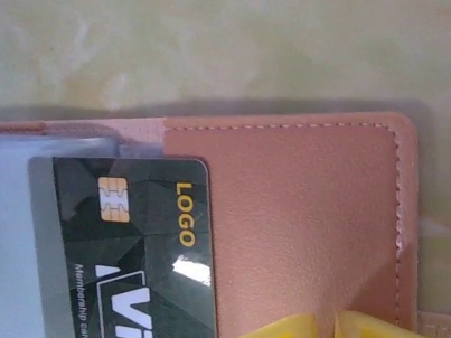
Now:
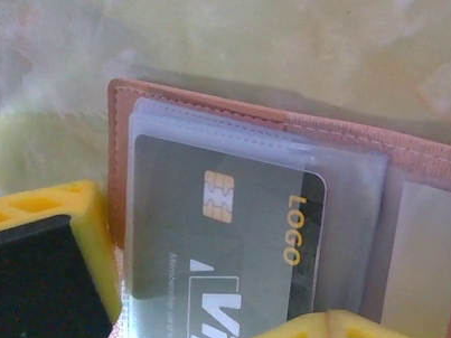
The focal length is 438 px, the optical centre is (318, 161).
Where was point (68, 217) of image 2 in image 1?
out of view
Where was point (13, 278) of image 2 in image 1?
out of view
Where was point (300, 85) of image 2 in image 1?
[33, 107]
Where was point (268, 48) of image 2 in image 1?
[10, 82]
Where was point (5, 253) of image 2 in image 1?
out of view
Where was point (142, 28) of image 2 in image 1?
out of view
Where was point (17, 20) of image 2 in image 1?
out of view
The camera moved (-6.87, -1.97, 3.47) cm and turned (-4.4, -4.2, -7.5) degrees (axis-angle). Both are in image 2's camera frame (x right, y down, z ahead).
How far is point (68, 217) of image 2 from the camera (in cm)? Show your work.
Same point in image 1: out of view, so can't triangulate
Estimated depth ~ 9.9 cm
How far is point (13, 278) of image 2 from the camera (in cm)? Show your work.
Same point in image 1: out of view, so can't triangulate
Estimated depth ~ 8.6 cm
